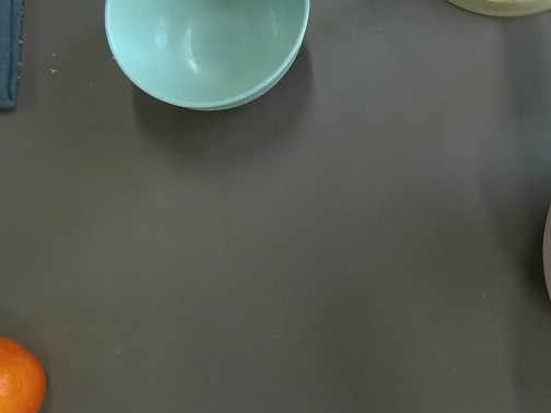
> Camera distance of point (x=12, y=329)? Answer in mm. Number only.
384
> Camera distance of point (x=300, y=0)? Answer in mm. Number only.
322
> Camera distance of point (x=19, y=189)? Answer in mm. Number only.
394
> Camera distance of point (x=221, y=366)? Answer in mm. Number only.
358
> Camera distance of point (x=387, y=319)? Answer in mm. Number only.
344
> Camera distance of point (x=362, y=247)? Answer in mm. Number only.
351
